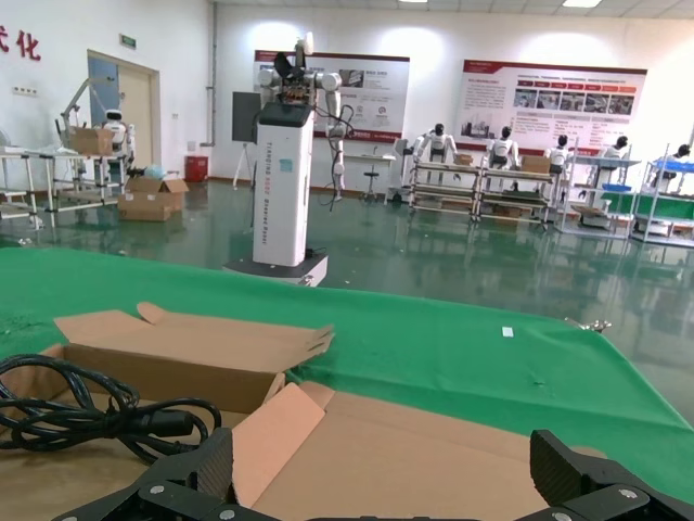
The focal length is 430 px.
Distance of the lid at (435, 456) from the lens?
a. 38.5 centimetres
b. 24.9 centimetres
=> a.
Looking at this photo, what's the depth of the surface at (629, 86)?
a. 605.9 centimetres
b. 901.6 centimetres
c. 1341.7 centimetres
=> a.
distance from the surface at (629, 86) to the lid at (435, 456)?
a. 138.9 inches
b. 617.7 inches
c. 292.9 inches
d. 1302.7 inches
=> c.
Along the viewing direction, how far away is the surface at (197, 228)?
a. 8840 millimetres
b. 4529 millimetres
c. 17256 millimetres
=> b.
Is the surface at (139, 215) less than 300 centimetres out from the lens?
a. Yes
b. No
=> b.
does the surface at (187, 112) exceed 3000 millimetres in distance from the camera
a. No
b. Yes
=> b.
